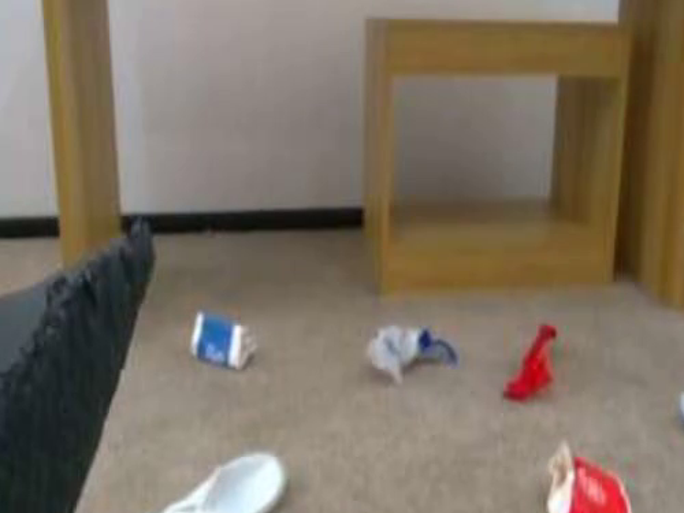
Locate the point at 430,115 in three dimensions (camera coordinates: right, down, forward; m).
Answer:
(0.264, -0.317, 1.937)

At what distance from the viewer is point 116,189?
1.66 m

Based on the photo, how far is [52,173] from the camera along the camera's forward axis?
1.89 meters

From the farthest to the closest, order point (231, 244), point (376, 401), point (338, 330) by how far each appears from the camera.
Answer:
point (231, 244)
point (338, 330)
point (376, 401)

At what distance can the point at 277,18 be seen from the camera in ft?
6.17

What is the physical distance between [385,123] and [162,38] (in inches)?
29.11

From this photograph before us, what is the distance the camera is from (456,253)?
1.55 meters

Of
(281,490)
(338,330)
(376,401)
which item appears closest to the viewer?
(281,490)

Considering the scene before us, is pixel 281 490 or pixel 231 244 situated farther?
pixel 231 244

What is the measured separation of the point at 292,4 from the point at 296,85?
172mm

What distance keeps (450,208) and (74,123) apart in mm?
986

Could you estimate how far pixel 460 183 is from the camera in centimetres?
198.3

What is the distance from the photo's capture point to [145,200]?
1.94m

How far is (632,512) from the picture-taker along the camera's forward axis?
87.6cm

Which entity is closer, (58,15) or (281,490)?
(281,490)

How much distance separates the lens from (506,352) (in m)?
1.29

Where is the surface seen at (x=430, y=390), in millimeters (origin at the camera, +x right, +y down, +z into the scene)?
(158, 178, 1159)

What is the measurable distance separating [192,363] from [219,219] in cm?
74.1

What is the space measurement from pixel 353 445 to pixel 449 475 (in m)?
0.16

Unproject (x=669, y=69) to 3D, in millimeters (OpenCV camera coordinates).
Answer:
(747, -321, 1443)

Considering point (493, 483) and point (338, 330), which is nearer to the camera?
point (493, 483)

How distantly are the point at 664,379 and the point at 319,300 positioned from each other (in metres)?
0.73

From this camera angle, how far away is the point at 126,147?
1.91 metres
